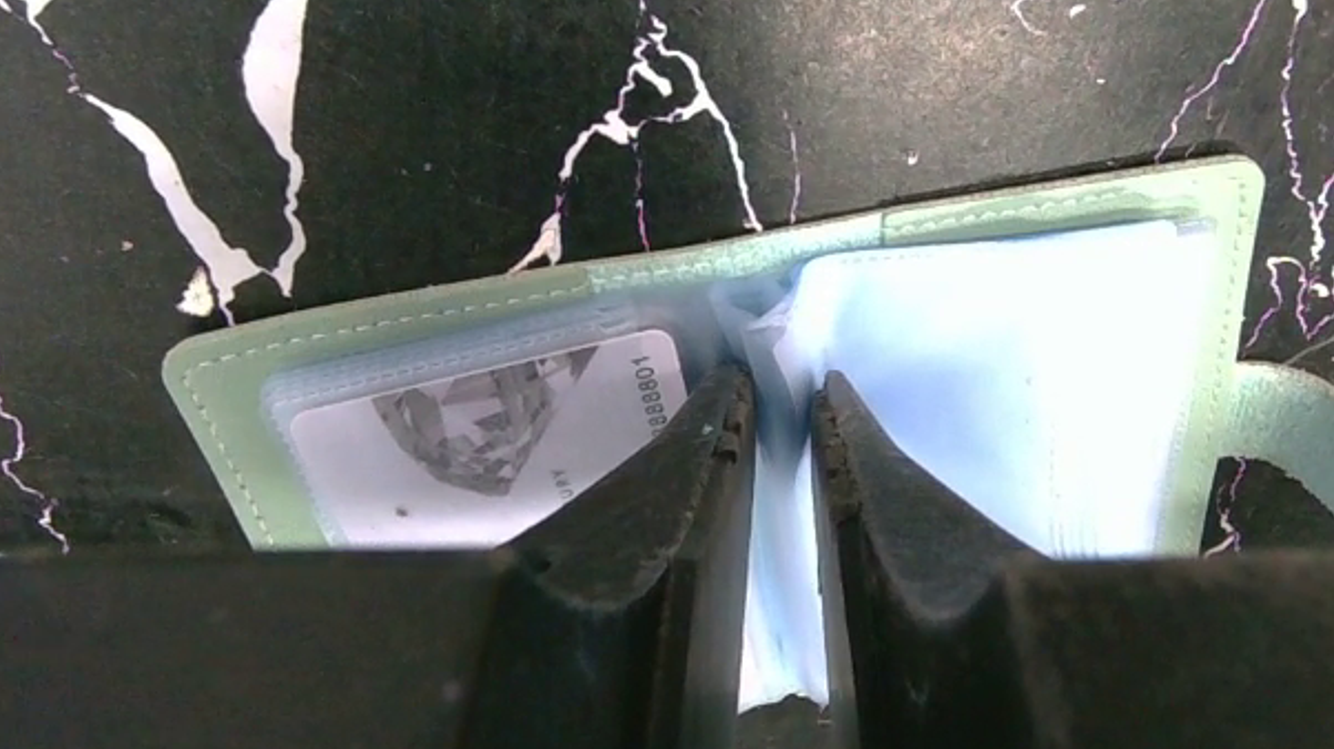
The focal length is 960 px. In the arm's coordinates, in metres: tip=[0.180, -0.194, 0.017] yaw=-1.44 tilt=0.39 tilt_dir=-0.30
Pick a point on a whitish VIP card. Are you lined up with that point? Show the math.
Whitish VIP card: at (442, 462)
Where the gripper would land: (778, 386)
Error right in the image ≈ -0.051 m
Error up in the image ≈ -0.003 m
Image right, in the arm's axes = (cos(yaw), sin(yaw)) = (cos(-1.44), sin(-1.44)) = (0.130, -0.991)
Image up, in the arm's axes = (-sin(yaw), cos(yaw)) = (0.991, 0.130)
Move = error right * image right + error up * image up = -0.051 * (0.130, -0.991) + (-0.003) * (0.991, 0.130) = (-0.010, 0.050) m
Target = tip + move = (0.180, -0.194) + (-0.010, 0.050) = (0.170, -0.144) m
Distance to move = sqrt((-0.010)^2 + 0.050^2) = 0.051 m
Lined up (within 0.02 m)? 0.051 >= 0.02, so no
